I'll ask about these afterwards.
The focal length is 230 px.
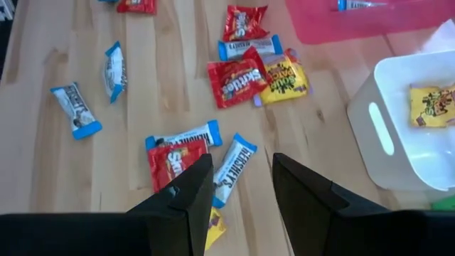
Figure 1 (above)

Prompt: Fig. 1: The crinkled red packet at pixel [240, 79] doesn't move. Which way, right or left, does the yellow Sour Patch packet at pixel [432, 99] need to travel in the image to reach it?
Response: Left.

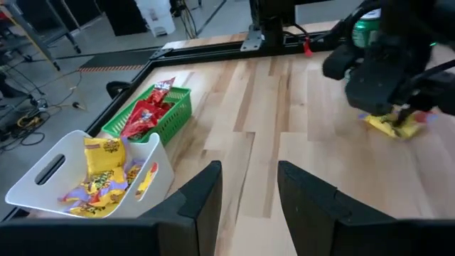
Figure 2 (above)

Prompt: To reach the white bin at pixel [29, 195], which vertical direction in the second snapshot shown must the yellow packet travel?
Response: Down.

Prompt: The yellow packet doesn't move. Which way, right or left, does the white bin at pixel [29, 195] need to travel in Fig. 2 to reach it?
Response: Right.

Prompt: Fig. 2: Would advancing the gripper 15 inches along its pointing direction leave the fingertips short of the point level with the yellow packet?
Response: No.

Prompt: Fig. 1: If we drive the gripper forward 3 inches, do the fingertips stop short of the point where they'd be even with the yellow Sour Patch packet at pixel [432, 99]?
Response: Yes.

